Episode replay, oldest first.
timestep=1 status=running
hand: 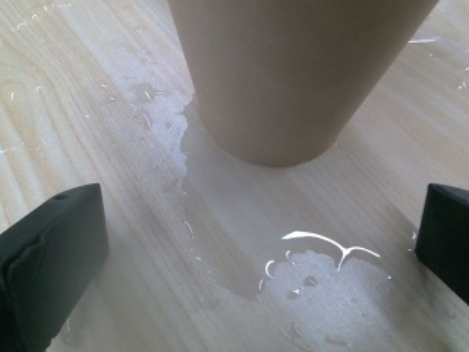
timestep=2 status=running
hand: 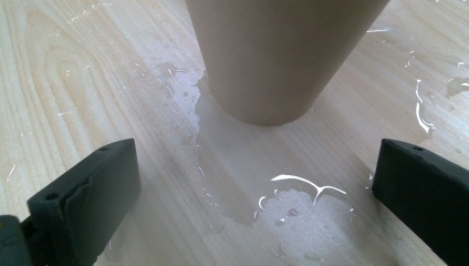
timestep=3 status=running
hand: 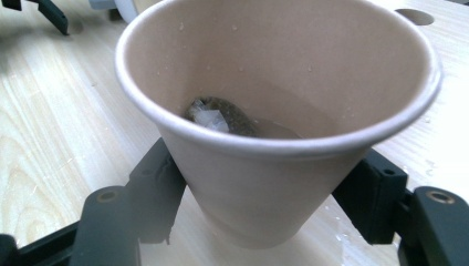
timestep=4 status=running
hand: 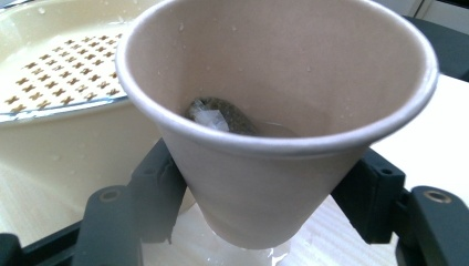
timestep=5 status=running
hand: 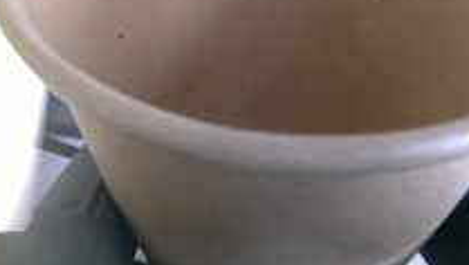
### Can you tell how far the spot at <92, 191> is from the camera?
7.9 centimetres

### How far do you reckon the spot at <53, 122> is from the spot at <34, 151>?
3.0 centimetres

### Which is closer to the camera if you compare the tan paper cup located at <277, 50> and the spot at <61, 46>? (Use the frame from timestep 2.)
The tan paper cup located at <277, 50>

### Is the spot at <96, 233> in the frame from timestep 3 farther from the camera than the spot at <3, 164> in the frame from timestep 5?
No

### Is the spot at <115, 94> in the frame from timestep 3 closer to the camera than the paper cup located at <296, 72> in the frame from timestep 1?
No

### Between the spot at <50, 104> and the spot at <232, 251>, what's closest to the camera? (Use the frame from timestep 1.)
The spot at <232, 251>

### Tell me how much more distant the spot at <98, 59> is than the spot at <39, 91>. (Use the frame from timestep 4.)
2.4 centimetres

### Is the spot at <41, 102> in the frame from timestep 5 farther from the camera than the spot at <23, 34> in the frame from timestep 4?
Yes

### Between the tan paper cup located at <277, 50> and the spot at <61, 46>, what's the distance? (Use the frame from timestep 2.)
13.2 centimetres

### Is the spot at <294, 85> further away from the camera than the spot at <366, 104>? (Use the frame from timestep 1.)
No

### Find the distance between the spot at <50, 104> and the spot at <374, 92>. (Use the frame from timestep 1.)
12.6 centimetres

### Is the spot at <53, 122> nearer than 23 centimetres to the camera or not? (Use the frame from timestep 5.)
No

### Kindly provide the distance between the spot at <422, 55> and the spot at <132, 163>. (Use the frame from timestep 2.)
15.3 centimetres

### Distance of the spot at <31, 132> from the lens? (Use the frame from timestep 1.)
11.6 centimetres

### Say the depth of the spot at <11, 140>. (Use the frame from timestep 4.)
9.5 centimetres

